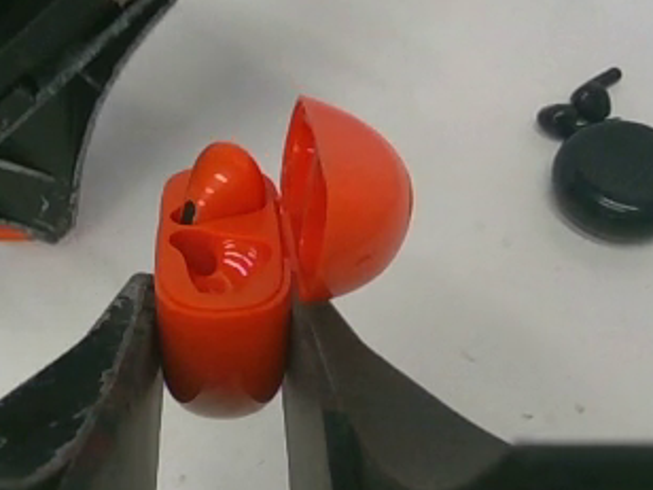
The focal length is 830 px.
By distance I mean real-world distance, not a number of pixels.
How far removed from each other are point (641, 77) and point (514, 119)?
0.193 ft

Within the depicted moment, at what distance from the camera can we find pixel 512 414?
0.908 feet

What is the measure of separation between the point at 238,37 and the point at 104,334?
11.53 inches

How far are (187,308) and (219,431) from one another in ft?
0.55

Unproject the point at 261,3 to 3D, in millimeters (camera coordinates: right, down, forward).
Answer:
(-32, -118, 396)

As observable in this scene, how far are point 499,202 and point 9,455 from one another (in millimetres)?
272

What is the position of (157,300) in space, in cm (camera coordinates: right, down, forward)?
(-2.5, 0.8, 12.1)

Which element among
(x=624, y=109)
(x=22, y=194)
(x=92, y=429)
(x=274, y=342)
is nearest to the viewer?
(x=92, y=429)

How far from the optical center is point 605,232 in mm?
306

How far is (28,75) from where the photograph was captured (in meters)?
0.22

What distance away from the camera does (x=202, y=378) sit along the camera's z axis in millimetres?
123

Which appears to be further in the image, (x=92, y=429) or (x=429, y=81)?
(x=429, y=81)

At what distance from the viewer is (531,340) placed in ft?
0.96

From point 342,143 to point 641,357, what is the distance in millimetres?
200

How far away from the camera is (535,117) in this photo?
348mm

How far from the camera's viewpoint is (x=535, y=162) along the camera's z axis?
0.34m

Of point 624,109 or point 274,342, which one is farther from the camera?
point 624,109

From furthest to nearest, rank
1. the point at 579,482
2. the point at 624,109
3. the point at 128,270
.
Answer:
the point at 624,109 > the point at 128,270 > the point at 579,482

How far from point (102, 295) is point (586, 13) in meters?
0.25

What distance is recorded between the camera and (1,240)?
0.32 m

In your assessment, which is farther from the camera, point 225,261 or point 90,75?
point 90,75

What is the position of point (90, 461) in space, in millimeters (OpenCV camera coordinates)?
(-21, 19, 71)

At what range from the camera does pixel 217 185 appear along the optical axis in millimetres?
137
